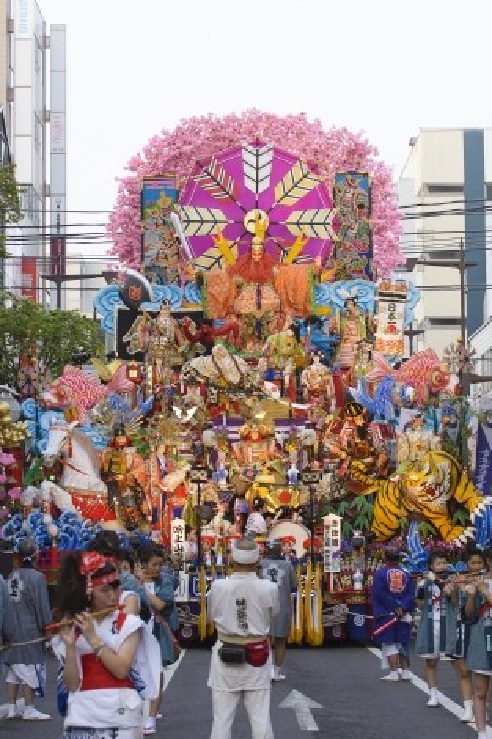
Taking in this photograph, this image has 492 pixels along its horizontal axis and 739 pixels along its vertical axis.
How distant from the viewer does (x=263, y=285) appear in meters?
40.2

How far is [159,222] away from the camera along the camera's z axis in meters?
43.1

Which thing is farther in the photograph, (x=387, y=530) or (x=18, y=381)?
(x=18, y=381)

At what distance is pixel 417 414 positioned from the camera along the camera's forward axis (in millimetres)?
33672

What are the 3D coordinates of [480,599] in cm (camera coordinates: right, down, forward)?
(185, 182, 1387)

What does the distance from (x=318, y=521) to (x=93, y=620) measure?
23.0m

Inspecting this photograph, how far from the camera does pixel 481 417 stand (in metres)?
32.1

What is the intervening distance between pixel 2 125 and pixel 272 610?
182 feet

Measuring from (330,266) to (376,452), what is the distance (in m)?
10.2

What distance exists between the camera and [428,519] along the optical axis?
31514mm

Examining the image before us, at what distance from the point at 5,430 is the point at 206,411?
4697mm

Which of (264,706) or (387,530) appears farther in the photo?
(387,530)

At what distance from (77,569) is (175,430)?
27035mm

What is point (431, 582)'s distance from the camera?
18135 mm

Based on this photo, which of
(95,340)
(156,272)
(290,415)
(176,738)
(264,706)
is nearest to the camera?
(264,706)

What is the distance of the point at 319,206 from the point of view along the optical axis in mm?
43093

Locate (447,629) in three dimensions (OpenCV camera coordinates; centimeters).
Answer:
(190, 245, 1650)

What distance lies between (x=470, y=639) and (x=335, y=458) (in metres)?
20.1

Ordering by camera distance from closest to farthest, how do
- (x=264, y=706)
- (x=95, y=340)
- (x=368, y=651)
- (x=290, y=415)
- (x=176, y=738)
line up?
(x=264, y=706)
(x=176, y=738)
(x=368, y=651)
(x=290, y=415)
(x=95, y=340)

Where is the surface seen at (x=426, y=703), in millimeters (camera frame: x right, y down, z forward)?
(1872, 3458, 18128)

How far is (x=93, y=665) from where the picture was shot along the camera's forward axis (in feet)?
27.7

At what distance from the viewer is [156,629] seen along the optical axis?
51.1 ft

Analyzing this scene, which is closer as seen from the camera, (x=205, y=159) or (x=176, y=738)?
(x=176, y=738)
